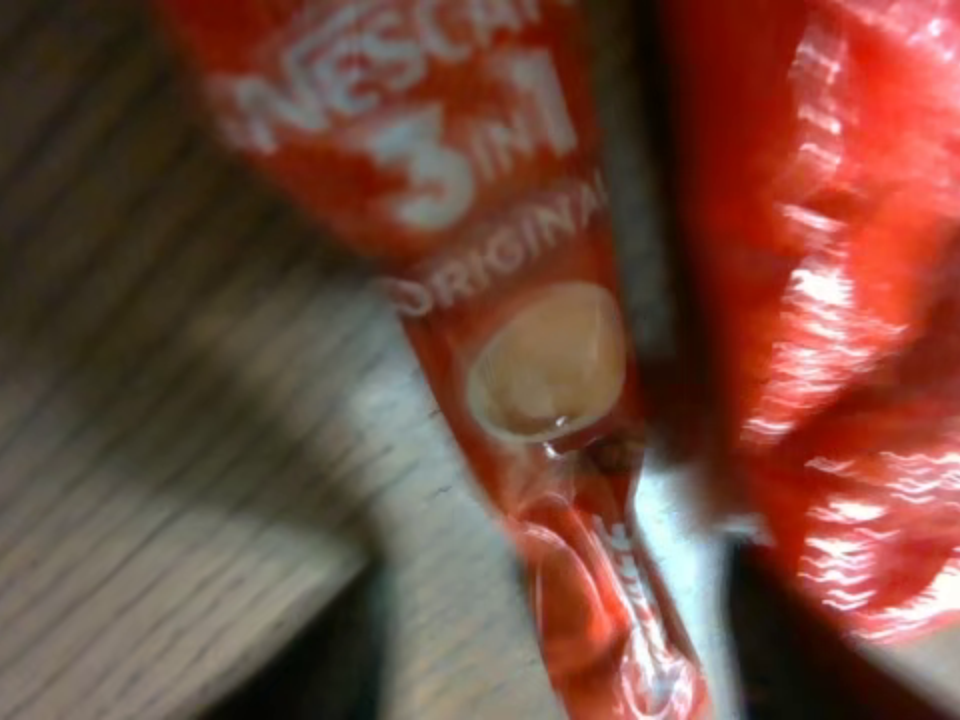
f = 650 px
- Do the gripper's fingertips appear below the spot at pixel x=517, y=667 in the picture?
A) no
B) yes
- A)
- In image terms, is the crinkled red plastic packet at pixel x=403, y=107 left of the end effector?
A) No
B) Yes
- B)
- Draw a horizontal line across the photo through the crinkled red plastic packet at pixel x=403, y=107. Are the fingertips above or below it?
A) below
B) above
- A)
